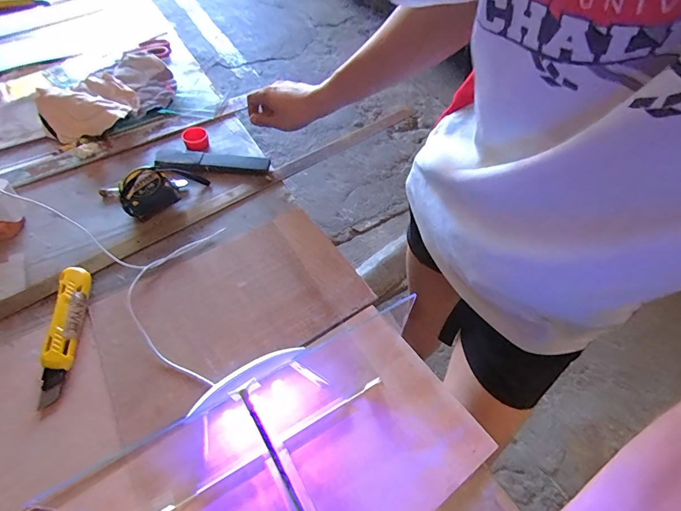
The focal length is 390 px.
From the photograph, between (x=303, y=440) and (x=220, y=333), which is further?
(x=220, y=333)

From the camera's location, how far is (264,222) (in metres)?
0.555

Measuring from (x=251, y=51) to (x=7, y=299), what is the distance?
7.789 feet

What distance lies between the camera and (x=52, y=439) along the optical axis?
1.221 ft

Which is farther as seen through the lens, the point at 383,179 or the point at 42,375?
the point at 383,179

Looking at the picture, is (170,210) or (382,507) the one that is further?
(170,210)

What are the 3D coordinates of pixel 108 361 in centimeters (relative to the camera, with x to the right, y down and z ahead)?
(-25.6, 11.7, 41.9)

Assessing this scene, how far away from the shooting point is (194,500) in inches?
13.74

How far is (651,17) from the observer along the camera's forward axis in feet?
0.575

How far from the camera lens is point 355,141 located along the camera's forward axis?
74.11 inches

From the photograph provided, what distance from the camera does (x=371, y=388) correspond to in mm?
415

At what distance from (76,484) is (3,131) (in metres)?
0.591

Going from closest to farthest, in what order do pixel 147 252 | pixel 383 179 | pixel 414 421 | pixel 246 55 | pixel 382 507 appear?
pixel 382 507
pixel 414 421
pixel 147 252
pixel 383 179
pixel 246 55

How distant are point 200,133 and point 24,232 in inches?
11.32

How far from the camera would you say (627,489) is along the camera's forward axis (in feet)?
0.759

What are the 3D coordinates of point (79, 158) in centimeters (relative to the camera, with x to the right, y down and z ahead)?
(-41.3, -15.3, 59.9)

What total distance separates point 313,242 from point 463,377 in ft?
0.947

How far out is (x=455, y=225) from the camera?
47.6cm

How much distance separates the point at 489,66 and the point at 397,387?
315mm

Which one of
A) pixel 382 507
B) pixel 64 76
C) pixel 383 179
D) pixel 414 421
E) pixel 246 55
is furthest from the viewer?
pixel 246 55

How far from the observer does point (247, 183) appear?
1.949 feet

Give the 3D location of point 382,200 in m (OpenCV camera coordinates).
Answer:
(0.180, -0.235, 1.656)

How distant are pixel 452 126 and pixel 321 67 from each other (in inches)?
91.96
